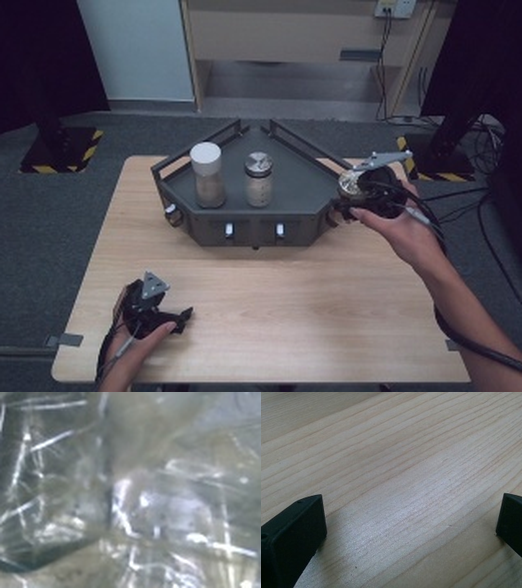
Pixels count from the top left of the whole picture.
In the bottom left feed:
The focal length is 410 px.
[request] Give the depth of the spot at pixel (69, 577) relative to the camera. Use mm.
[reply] ~69mm
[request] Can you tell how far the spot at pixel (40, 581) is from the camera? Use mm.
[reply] ~68mm
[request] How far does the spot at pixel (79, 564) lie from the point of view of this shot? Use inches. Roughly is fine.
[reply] ~3in
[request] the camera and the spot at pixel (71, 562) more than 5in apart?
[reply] No
